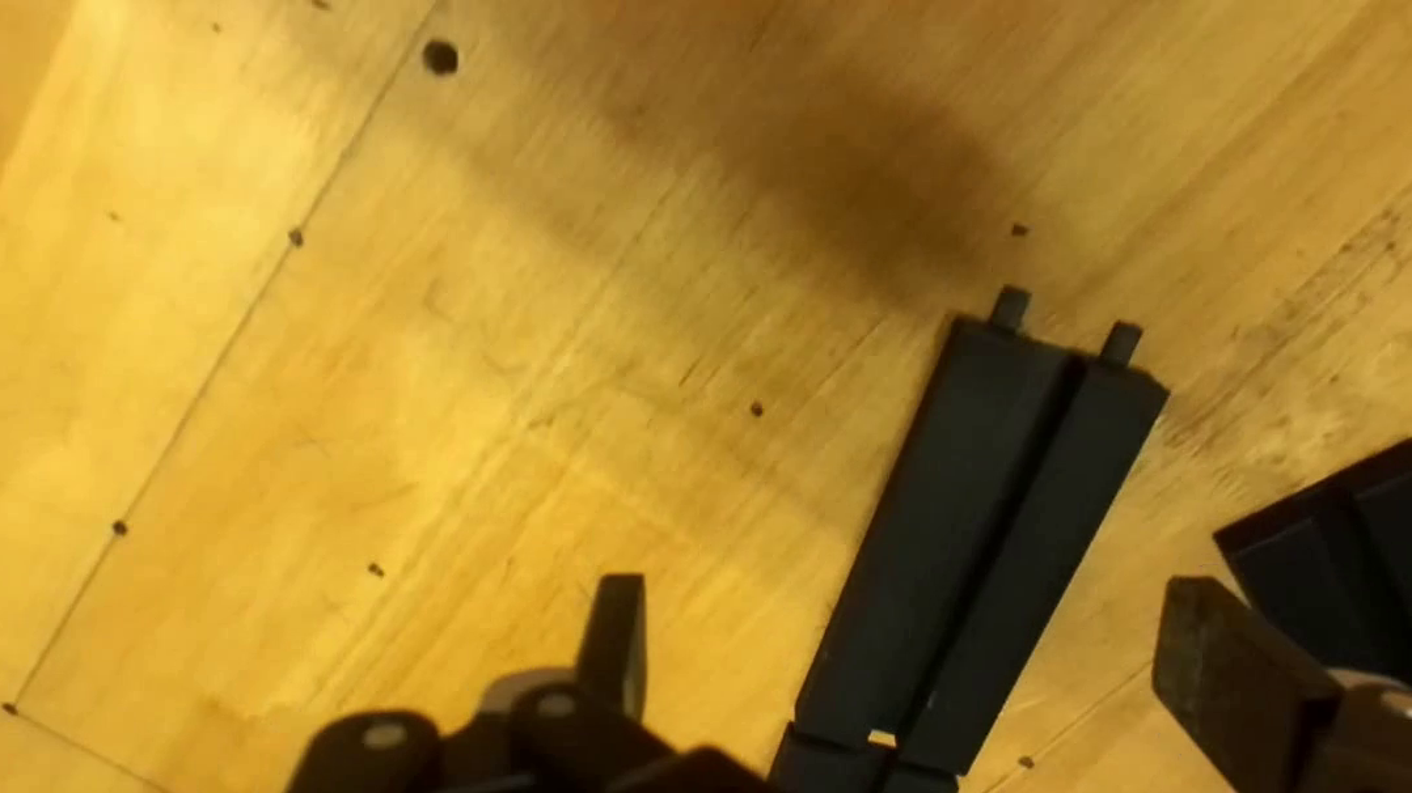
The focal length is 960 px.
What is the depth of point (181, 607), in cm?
34.4
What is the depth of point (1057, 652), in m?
0.332
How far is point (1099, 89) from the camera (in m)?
0.258
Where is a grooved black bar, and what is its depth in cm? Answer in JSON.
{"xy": [1114, 410], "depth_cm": 28.5}
